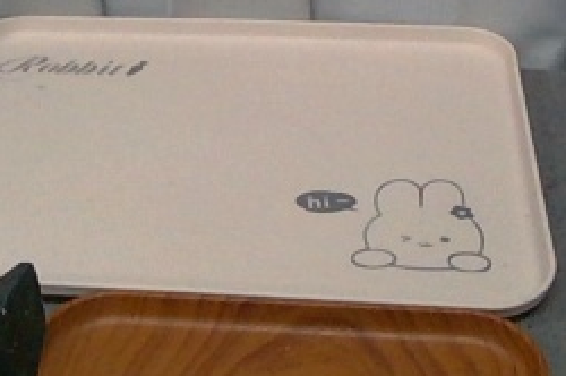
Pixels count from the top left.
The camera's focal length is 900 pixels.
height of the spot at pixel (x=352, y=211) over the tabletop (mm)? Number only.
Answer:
0
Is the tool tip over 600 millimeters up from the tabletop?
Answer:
no
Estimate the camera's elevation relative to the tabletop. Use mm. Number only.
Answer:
311
